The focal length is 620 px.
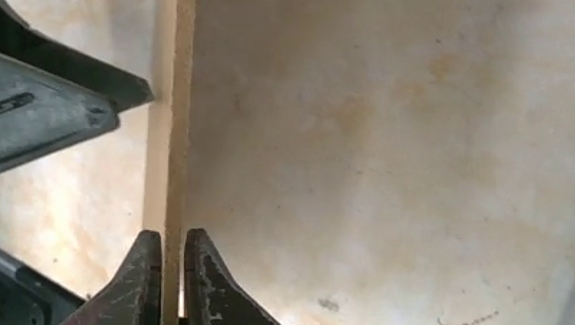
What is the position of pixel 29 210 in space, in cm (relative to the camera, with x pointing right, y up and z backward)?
(-19.7, -3.7, -45.2)

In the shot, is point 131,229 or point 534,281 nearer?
point 534,281

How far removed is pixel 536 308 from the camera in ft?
0.925

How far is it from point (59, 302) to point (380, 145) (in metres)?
0.277

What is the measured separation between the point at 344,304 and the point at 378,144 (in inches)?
3.36

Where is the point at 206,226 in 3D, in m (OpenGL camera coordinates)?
(-0.049, -0.038, -0.366)

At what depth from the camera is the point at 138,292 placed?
0.099 meters

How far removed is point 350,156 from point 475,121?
61mm

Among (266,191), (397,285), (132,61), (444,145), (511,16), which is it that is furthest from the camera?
(132,61)

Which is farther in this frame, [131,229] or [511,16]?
[131,229]

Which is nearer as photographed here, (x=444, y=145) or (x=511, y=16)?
(x=511, y=16)

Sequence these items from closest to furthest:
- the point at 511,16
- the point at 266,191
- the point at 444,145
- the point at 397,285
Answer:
1. the point at 511,16
2. the point at 444,145
3. the point at 397,285
4. the point at 266,191

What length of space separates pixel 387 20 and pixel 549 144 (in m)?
0.087

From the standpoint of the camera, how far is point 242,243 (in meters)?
0.355

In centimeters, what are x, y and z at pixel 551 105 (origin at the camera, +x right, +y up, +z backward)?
(10.5, 2.3, -26.8)

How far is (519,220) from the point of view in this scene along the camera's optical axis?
280 millimetres

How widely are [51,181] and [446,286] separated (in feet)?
0.924

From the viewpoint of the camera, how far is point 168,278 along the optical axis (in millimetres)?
117

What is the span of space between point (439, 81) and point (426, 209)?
0.059m

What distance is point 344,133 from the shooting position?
0.314m

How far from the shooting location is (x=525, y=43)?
10.59 inches

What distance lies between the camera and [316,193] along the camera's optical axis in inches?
12.85

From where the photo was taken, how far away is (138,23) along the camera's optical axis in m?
0.372
